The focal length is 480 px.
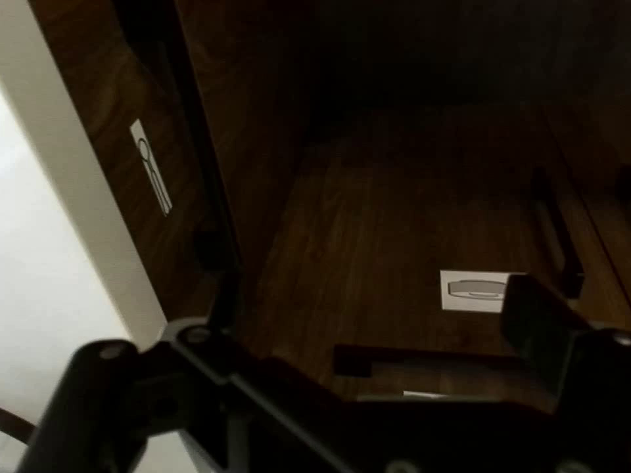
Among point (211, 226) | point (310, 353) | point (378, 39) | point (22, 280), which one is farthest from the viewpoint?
point (378, 39)

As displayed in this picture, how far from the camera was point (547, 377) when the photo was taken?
0.451ft

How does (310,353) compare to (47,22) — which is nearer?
(47,22)

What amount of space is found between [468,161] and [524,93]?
12.27 inches

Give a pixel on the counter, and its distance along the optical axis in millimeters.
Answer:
[35,229], 241 millimeters

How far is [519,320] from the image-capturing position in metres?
0.154

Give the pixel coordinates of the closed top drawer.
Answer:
(173, 158)

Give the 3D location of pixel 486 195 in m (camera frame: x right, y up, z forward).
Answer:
(0.242, 0.058, 0.707)

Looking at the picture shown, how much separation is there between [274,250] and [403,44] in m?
0.564

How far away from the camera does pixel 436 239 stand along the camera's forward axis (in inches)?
25.24

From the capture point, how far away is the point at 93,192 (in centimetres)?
25.1

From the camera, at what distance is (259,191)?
0.582 m

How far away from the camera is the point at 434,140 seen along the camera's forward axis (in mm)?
850

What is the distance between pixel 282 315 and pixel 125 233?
0.301m

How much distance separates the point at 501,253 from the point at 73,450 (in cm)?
59.1

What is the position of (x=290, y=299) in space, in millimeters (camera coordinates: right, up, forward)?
(-30, -76, 579)

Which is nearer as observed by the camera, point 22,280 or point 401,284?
point 22,280

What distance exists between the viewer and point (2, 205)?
234 millimetres

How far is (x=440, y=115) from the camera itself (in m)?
0.928
